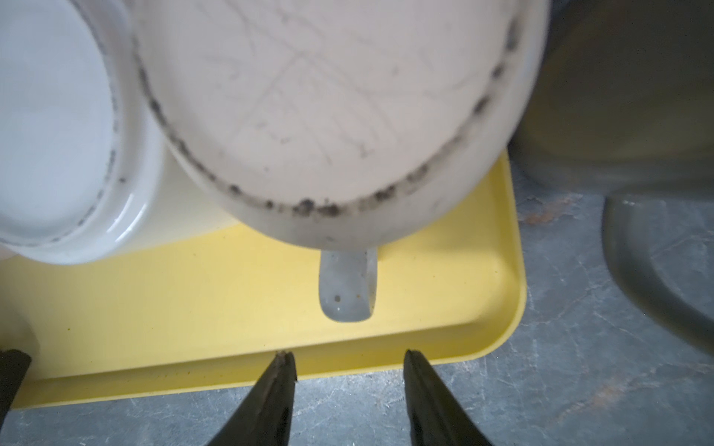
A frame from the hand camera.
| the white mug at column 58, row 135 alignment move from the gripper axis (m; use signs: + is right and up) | (-0.07, 0.08) |
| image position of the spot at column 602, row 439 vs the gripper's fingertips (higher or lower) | lower |
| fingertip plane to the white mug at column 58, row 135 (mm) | 7 |
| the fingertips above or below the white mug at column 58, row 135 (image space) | below |
